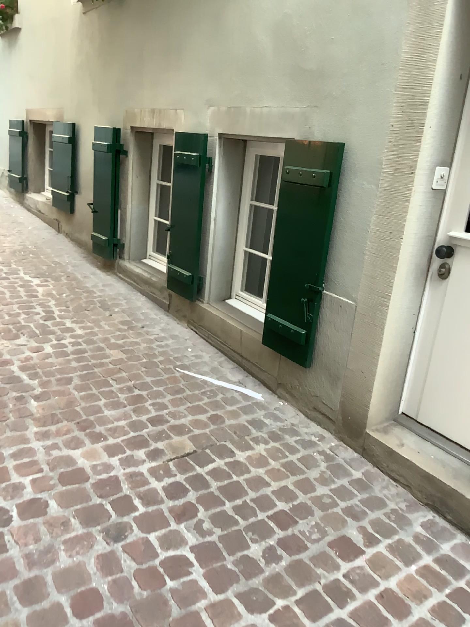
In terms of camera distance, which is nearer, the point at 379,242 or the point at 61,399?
the point at 379,242

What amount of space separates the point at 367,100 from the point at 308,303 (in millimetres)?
900

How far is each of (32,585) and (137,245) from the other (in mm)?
3081

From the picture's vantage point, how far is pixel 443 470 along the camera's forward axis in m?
2.02

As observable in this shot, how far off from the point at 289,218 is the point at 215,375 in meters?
0.96

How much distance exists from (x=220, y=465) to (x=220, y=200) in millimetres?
1712

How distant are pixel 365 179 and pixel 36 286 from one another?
2.63 m

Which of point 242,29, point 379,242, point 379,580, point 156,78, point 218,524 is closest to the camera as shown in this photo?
point 379,580

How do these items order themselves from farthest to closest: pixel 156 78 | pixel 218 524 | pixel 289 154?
pixel 156 78 → pixel 289 154 → pixel 218 524

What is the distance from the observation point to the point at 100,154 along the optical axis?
4.31 metres

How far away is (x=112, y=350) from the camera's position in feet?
9.88

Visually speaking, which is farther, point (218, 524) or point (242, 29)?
point (242, 29)

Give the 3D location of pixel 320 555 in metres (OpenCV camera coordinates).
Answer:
(0.29, 0.82, 1.73)

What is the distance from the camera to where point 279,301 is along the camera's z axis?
2.60 metres

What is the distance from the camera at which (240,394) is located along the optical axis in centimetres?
270

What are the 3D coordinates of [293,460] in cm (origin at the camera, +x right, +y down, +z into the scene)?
(25, 65, 221)

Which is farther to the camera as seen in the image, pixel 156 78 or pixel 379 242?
pixel 156 78

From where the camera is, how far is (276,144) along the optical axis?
2920 mm

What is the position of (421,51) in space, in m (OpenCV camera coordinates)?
(0.68, -0.93, 1.90)

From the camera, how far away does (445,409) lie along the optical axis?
217cm

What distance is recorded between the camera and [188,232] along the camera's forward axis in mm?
3418

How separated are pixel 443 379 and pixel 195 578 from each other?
1.26m

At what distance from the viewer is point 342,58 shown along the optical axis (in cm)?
219
